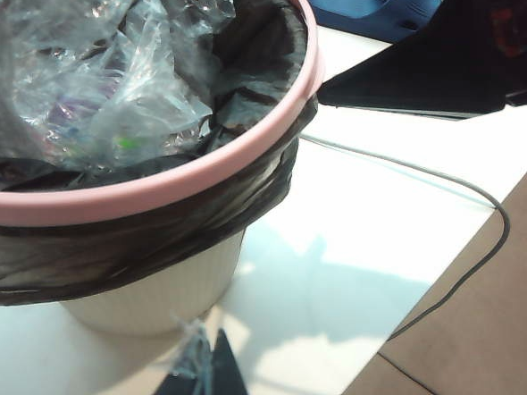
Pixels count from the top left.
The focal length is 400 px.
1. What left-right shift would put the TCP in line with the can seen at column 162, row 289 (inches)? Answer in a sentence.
The left/right displacement of the can seen at column 162, row 289 relative to the tool tip is 2.1 inches to the left.
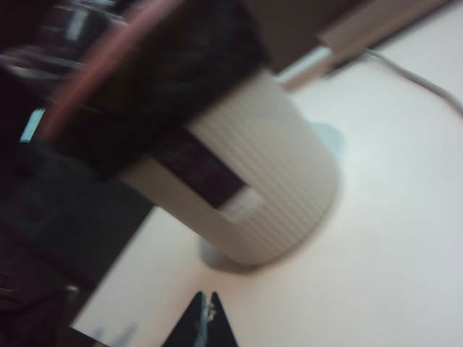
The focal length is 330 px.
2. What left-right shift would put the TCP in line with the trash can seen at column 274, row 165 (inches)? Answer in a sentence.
The left/right displacement of the trash can seen at column 274, row 165 relative to the tool tip is 1.7 inches to the right.
